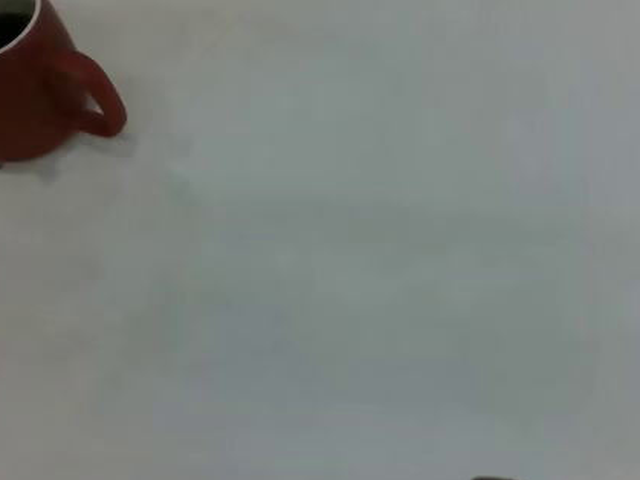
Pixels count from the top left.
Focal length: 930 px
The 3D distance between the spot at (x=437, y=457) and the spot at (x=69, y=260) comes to 239 millimetres.
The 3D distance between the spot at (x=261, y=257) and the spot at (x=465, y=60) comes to 195 millimetres.
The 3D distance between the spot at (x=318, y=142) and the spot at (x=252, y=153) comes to 41 millimetres.
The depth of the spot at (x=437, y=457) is 474 millimetres.
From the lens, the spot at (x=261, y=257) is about 541 millimetres away.
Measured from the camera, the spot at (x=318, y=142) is 582 millimetres away.
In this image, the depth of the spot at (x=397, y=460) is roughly 474 millimetres.
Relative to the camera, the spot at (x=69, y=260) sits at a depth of 543 millimetres.
